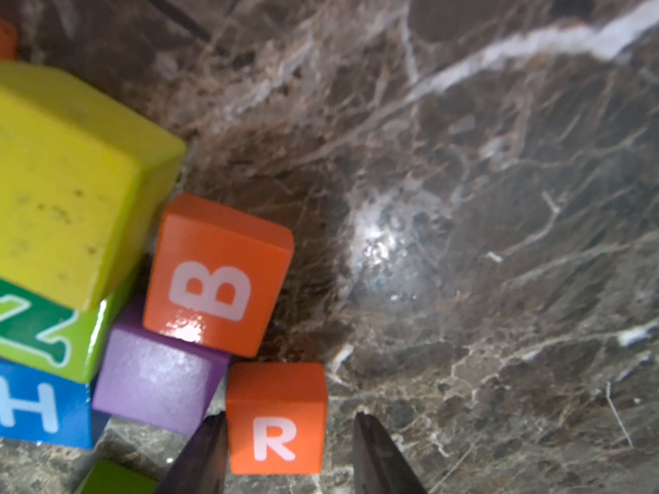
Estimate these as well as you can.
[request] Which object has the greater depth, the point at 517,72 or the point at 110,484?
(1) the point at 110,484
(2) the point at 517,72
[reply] 1
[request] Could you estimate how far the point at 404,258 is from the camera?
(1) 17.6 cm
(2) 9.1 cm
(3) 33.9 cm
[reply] 2
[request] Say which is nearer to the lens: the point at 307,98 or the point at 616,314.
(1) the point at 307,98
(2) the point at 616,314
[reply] 1
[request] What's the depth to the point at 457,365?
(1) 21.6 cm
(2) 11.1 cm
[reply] 2
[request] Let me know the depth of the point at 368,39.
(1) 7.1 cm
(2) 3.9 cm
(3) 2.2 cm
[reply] 1
